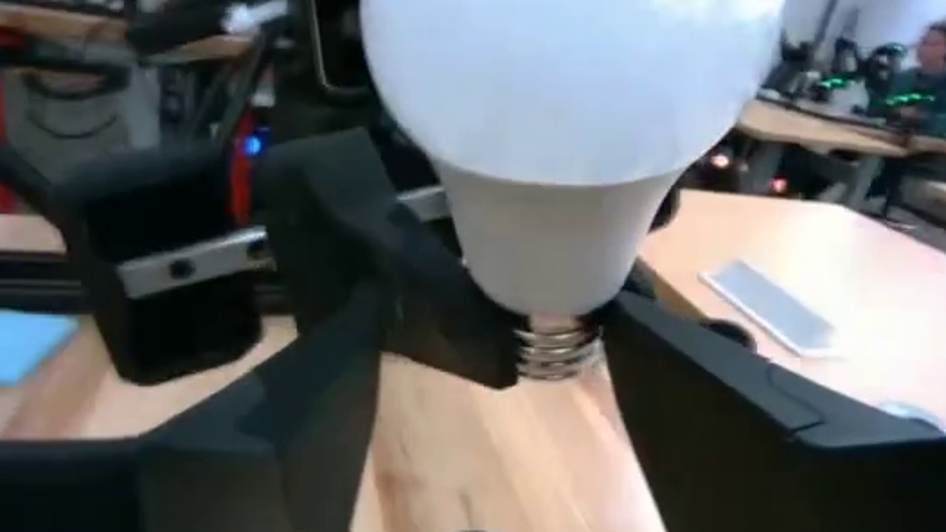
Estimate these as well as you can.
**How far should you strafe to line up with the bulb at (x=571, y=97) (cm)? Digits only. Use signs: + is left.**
-0.4

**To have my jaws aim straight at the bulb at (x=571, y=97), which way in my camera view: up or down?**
up

